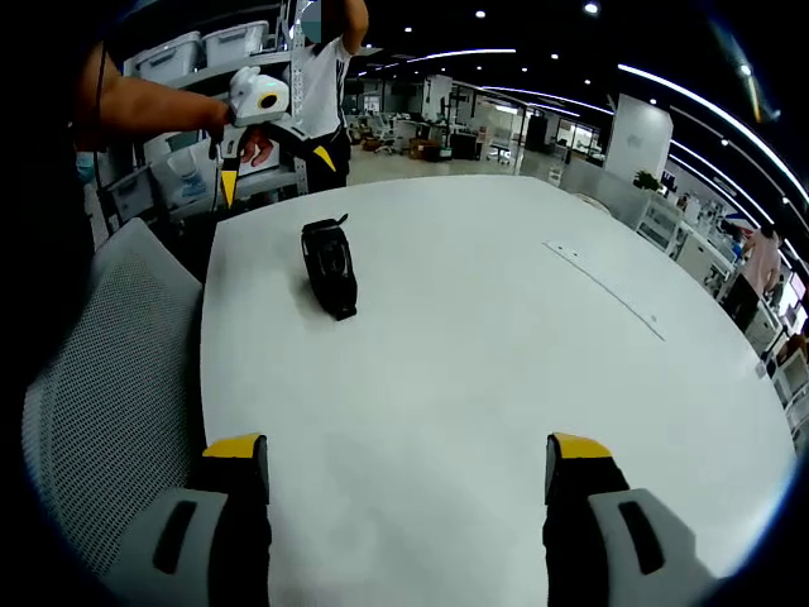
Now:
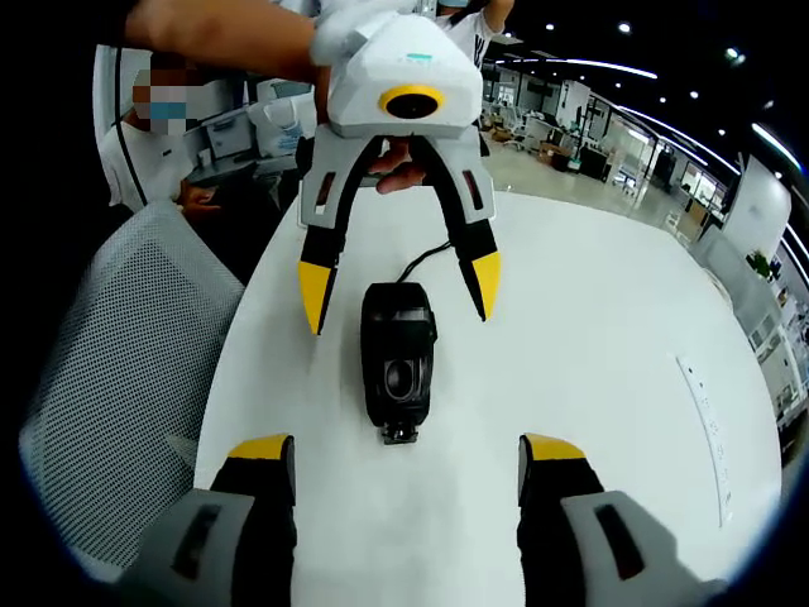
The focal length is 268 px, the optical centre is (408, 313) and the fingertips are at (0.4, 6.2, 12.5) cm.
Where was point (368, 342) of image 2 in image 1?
[312, 248]
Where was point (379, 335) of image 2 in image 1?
[318, 240]
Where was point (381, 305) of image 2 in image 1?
[313, 226]
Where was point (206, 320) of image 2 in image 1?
[180, 322]
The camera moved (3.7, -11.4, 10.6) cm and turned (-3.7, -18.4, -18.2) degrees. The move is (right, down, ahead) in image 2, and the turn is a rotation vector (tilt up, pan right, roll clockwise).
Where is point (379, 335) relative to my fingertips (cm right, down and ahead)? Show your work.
Same point in image 1: (318, 240)
Lens distortion: too large to triangulate
Estimated depth ≈ 15.5 cm
Right of the camera = (x - centre x) × depth / focal length = (379 - 408) × 15.5 / 268 = -1.7 cm
Down from the camera = (y - centre y) × depth / focal length = (335 - 313) × 15.5 / 268 = 1.3 cm
Offset = (right, down, depth) - fingertips = (-1.7, 1.3, 15.5) - (0.4, 6.2, 12.5) = (-2.1, -4.9, 3.0) cm
Is that point where the fingertips would close? no
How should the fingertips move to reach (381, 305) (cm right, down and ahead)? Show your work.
Same point in image 1: (313, 226)
Lens distortion: too large to triangulate
Estimated depth ≈ 16.2 cm
Right of the camera = (x - centre x) × depth / focal length = (381 - 408) × 16.2 / 268 = -1.6 cm
Down from the camera = (y - centre y) × depth / focal length = (305 - 313) × 16.2 / 268 = -0.5 cm
Offset = (right, down, depth) - fingertips = (-1.6, -0.5, 16.2) - (0.4, 6.2, 12.5) = (-2.0, -6.7, 3.7) cm
Is that point where the fingertips would close? no
